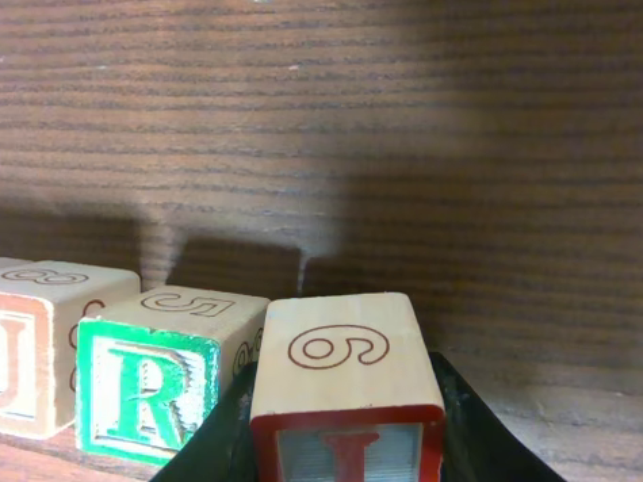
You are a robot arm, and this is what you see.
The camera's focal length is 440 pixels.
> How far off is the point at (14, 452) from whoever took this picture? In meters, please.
0.131
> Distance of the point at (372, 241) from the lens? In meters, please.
0.102
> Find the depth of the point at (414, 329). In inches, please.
3.2
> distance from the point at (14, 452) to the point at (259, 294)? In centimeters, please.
9.2
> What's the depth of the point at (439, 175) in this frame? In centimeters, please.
9.8
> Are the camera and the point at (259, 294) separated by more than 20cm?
no
